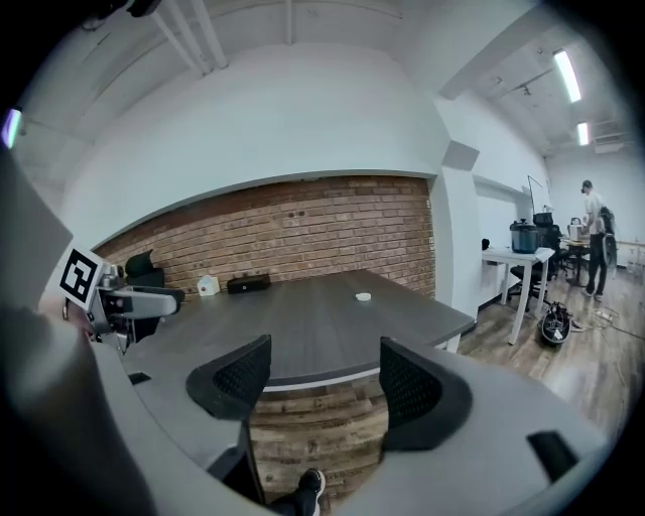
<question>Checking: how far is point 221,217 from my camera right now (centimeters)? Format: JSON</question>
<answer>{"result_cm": 94.9}</answer>
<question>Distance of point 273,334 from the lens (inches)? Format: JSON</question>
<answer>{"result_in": 16.0}</answer>
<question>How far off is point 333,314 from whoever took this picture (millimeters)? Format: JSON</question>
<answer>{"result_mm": 487}</answer>
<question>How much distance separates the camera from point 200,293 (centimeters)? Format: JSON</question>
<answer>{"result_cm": 87.4}</answer>
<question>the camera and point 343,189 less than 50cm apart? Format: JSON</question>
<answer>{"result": false}</answer>
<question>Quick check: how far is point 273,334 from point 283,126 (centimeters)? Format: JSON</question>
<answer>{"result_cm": 118.0}</answer>
